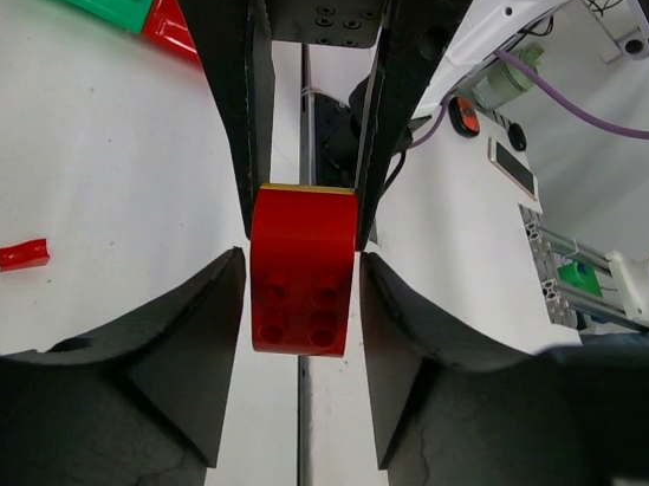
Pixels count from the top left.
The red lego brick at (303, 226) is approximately 3.0cm in width.
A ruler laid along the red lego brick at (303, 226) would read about 5.5cm.
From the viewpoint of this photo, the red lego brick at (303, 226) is 13.7cm away.
